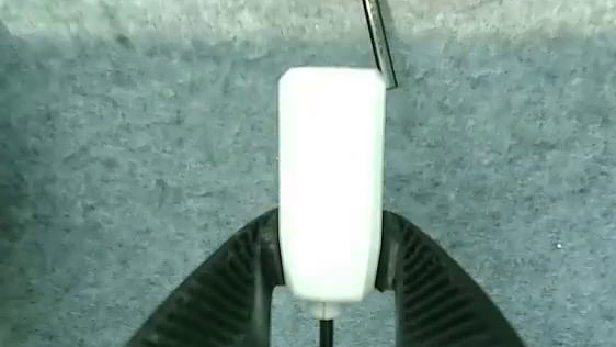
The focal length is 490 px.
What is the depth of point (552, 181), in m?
0.206
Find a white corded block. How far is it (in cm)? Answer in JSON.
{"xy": [330, 168], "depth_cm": 11.0}
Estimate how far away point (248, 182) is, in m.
0.207
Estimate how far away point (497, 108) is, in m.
0.194
